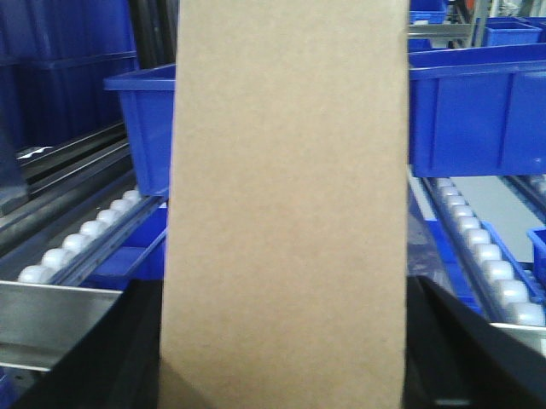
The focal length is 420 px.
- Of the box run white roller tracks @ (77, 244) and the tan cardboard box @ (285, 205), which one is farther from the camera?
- The box run white roller tracks
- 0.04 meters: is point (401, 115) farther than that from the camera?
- Yes
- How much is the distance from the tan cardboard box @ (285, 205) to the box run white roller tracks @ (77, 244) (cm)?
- Approx. 47.5 centimeters
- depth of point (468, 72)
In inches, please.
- Approx. 22.4 inches
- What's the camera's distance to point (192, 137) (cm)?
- Approx. 8.6 centimeters
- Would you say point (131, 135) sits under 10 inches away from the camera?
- No
